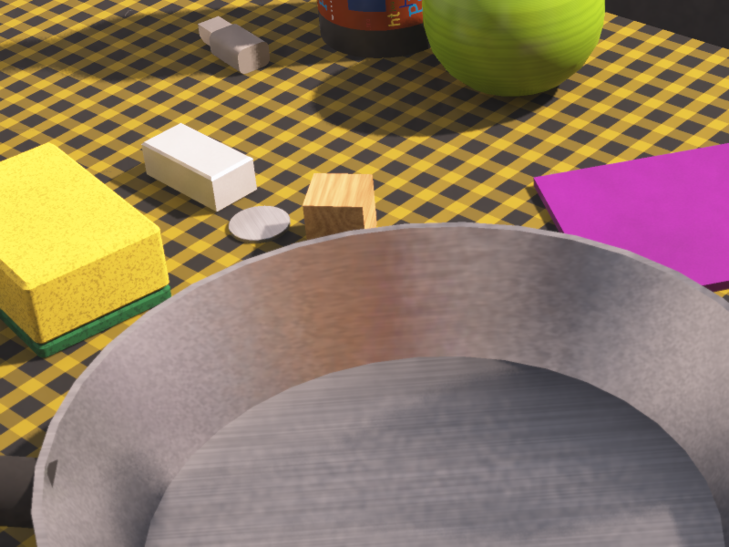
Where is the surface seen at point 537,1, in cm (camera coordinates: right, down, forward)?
(7.5, -11.8, 72.0)

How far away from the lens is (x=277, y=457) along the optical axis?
0.571 meters

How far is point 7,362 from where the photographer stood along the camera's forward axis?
0.635 m

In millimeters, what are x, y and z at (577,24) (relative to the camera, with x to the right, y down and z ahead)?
(93, -109, 730)

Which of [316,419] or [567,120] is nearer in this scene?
[316,419]

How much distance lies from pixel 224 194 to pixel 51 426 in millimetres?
200

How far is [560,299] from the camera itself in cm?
59.6

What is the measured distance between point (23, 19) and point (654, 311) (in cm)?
44.0

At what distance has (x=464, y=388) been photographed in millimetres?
594

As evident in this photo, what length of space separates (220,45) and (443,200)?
17.2cm

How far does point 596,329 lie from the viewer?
1.932 feet

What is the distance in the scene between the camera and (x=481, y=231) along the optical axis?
0.603m

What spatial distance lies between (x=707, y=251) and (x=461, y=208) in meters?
0.106

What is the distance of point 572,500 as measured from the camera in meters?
0.542

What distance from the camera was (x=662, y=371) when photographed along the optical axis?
570 mm

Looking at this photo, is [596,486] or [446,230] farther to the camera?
[446,230]

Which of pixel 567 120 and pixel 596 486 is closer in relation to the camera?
pixel 596 486

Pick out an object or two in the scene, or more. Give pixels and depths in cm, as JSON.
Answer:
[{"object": "sponge", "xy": [71, 252], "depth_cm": 63.0}, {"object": "block", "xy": [339, 204], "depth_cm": 66.2}]
